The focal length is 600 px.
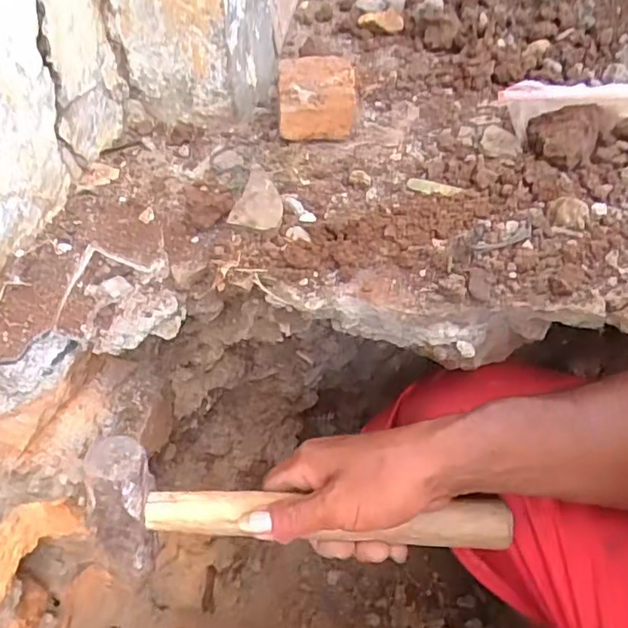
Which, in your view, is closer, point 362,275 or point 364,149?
point 362,275

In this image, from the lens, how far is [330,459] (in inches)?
15.22

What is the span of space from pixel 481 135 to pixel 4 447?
0.428 m

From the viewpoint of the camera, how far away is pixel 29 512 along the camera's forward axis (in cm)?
43.9

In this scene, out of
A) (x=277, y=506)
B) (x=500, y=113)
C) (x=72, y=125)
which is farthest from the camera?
(x=500, y=113)

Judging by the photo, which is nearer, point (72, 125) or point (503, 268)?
point (503, 268)

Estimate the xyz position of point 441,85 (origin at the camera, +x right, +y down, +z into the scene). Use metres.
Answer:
(0.124, -0.221, 0.573)

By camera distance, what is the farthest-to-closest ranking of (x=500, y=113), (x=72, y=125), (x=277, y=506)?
1. (x=500, y=113)
2. (x=72, y=125)
3. (x=277, y=506)

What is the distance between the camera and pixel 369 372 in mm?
602

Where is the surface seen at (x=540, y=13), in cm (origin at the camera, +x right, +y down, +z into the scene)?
(22.6, -30.0, 58.9)

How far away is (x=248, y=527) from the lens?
0.379 meters

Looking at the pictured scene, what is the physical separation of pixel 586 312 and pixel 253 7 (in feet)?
1.315

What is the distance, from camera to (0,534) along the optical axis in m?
0.419

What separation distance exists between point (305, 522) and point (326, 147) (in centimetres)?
30.9

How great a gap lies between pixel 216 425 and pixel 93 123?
0.962ft

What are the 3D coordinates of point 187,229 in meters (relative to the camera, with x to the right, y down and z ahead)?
(-0.096, -0.065, 0.453)

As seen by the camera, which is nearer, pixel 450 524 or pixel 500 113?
pixel 450 524

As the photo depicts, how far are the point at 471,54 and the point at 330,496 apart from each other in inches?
17.93

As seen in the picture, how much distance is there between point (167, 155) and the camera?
52.4 centimetres

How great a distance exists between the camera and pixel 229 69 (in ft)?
1.690

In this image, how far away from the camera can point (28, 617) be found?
473 millimetres

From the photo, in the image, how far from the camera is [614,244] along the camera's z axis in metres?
0.413

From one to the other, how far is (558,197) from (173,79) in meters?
0.342
